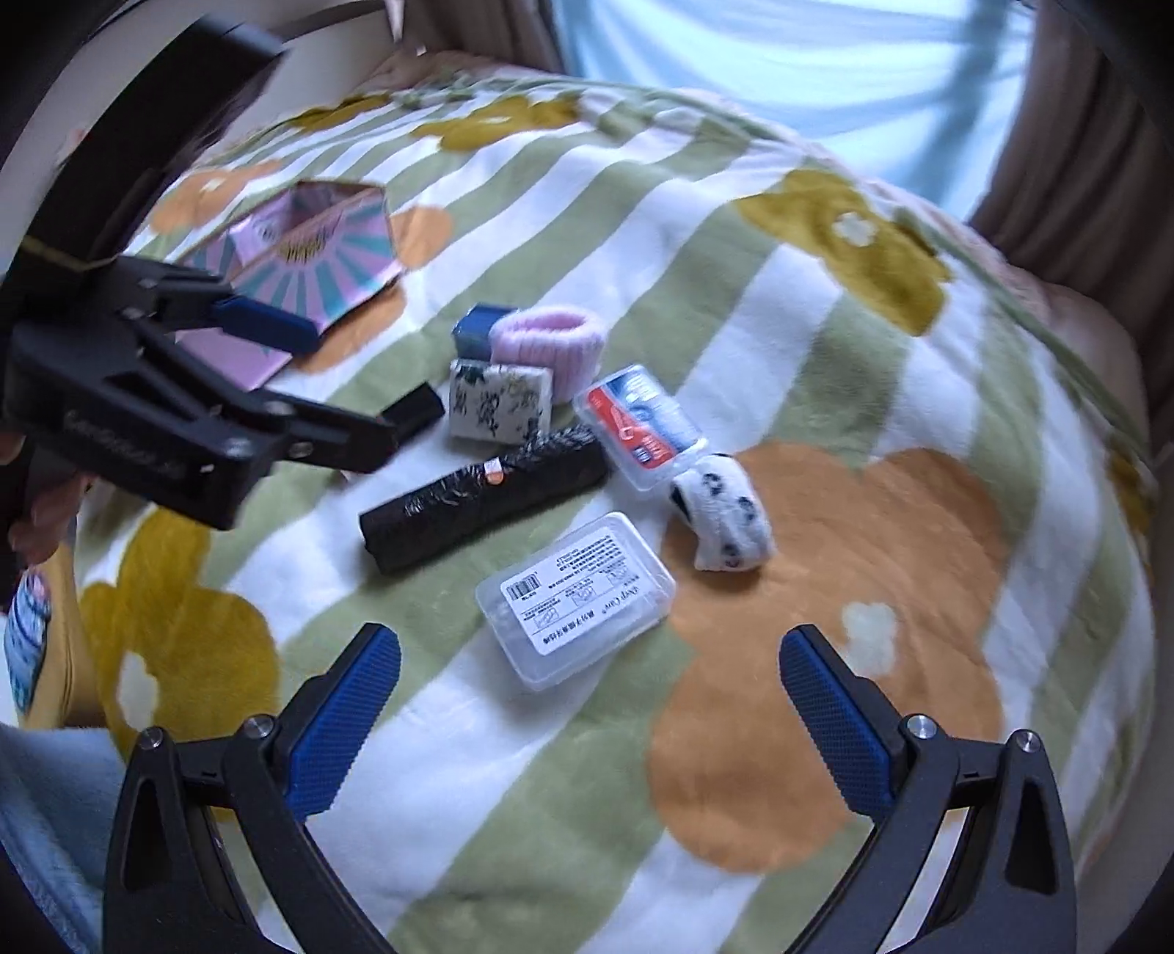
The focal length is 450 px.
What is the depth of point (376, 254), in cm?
32.2
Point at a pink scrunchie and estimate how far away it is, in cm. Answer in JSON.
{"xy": [564, 339], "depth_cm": 25.9}
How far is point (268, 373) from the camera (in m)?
0.289
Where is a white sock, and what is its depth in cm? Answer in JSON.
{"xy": [715, 498], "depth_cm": 23.3}
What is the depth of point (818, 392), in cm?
27.8
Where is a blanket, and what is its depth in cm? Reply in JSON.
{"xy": [952, 485], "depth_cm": 22.7}
